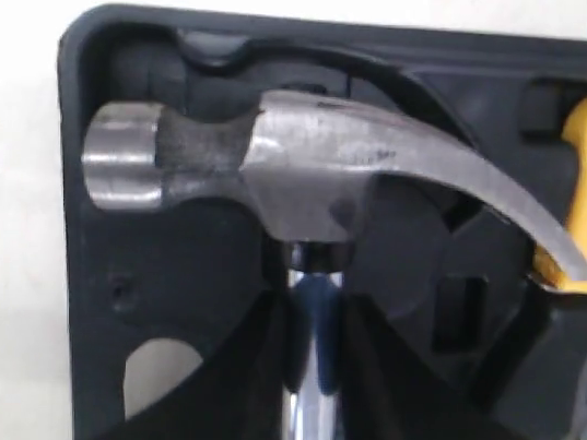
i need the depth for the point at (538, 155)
14.9 centimeters
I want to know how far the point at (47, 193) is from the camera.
15.2 centimeters
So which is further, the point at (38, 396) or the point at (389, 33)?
the point at (38, 396)
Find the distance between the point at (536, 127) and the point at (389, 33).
5.4 centimeters
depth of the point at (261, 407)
7.9 centimeters
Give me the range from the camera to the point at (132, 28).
12.9 centimeters
